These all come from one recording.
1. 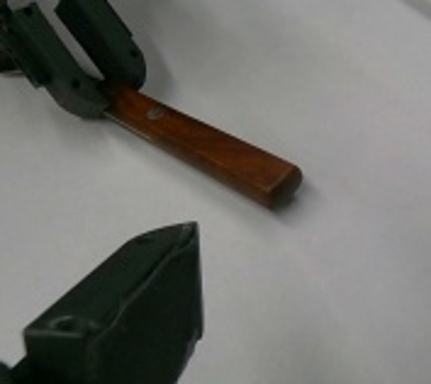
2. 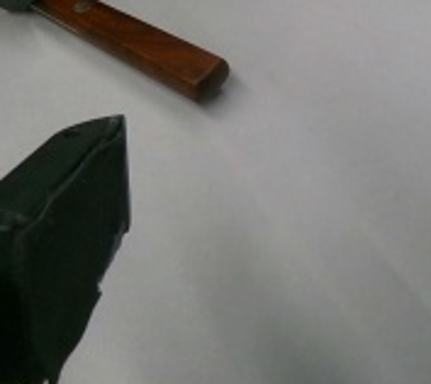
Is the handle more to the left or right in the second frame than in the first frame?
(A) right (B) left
B

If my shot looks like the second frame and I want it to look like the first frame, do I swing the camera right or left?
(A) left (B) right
A

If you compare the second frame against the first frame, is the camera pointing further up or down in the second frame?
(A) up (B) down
B

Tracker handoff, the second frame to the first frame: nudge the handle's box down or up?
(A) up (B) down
B

